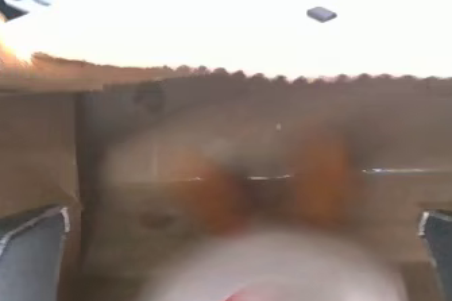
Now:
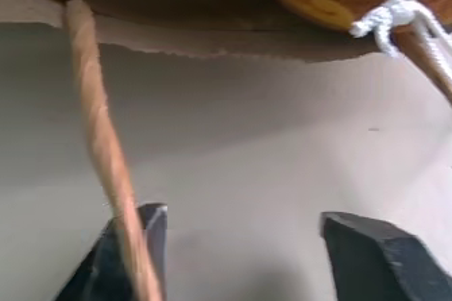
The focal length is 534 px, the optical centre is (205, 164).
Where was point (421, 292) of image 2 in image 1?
on the gripper
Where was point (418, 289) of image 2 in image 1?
on the gripper
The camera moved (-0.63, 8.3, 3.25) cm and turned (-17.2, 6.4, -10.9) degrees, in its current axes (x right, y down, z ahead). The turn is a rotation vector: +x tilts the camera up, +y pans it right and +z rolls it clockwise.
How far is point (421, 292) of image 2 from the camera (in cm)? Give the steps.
Same point in image 1: it moves with the camera, so can't triangulate
Depth: about 6.7 cm
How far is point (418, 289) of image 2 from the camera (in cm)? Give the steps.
Same point in image 1: it moves with the camera, so can't triangulate
Depth: about 6.8 cm
